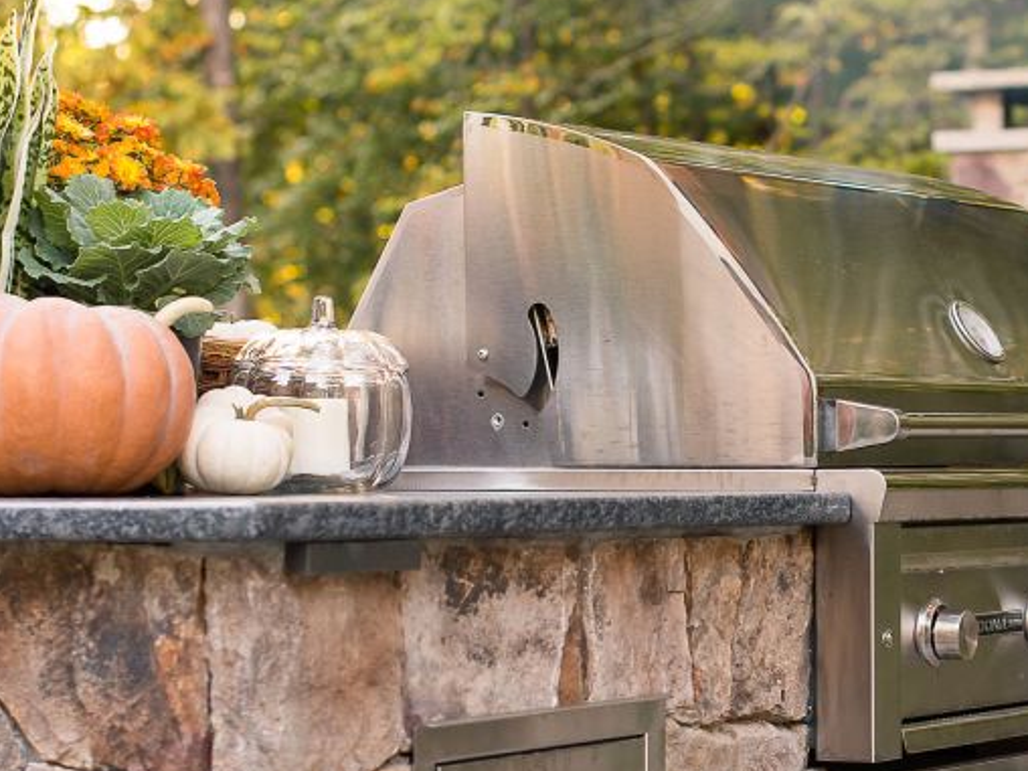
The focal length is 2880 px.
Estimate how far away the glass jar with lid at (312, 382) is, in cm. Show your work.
Edges: (319, 296), (319, 492)
True span ≈ 17.6 cm
Span in the image = 492 - 296 = 196 px
Distance = focal length × true span / span in the image = 2880 × 17.6 / 196 = 258.6 cm
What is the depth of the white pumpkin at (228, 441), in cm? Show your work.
Edges: (181, 450), (291, 449)
True span ≈ 9.5 cm
Span in the image = √((291 - 181)² + (450 - 449)²) = 110 px
Distance = focal length × true span / span in the image = 2880 × 9.5 / 110 = 248.7 cm
